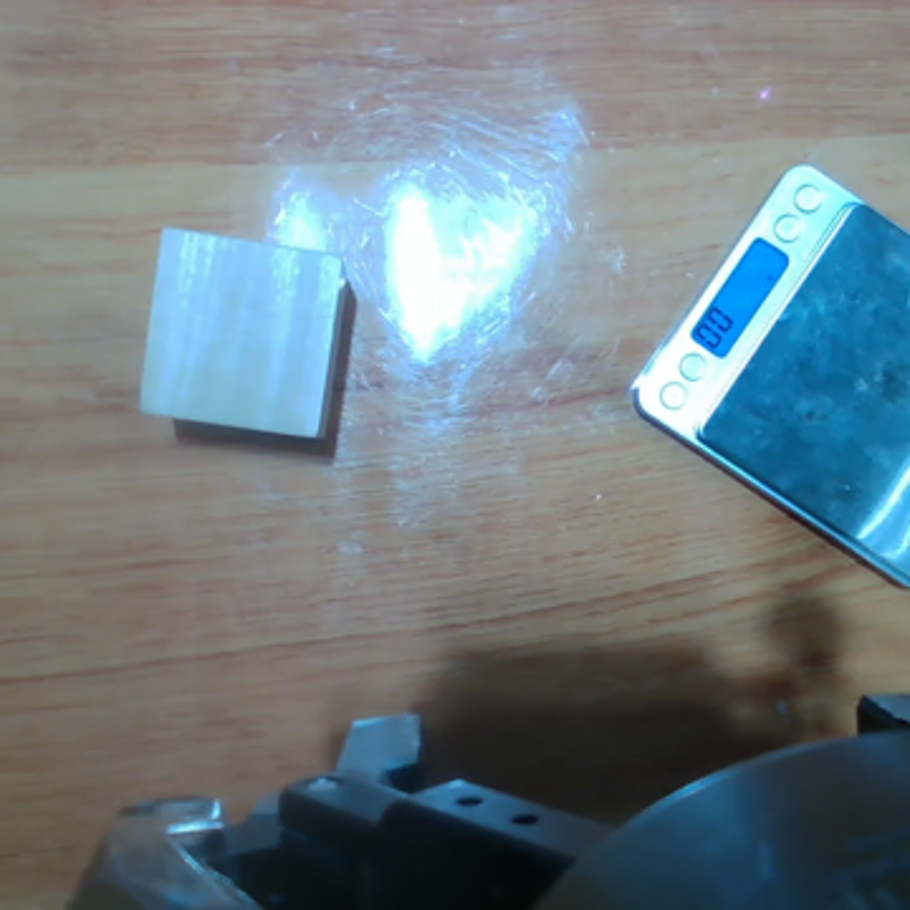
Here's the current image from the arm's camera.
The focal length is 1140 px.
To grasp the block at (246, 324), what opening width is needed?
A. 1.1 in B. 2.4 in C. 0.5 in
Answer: B. 2.4 in
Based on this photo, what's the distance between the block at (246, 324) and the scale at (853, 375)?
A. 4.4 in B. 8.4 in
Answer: B. 8.4 in
